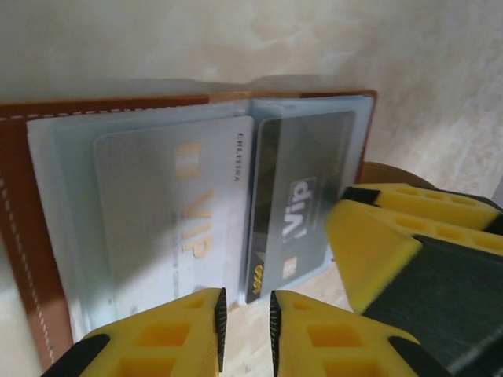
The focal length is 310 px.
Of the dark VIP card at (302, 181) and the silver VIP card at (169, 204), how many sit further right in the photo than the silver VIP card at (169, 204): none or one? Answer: one
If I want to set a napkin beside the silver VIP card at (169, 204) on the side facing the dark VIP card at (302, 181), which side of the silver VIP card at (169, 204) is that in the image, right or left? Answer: right
